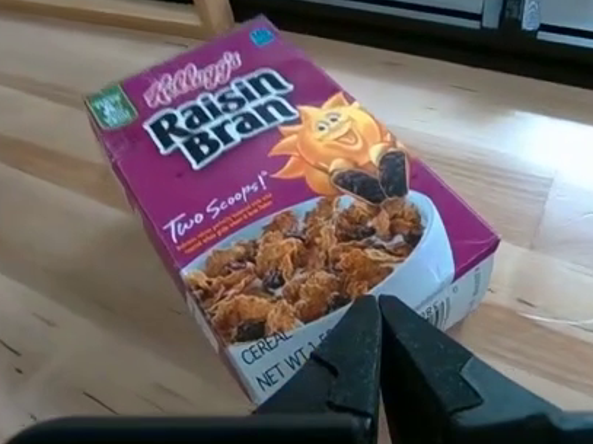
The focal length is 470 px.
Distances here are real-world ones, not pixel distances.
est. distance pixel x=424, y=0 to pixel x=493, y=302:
17.1 cm.
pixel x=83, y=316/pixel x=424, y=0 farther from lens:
Pixel x=424, y=0.
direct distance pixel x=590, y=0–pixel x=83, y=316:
26.7 cm.
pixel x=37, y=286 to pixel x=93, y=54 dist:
15.2 cm.
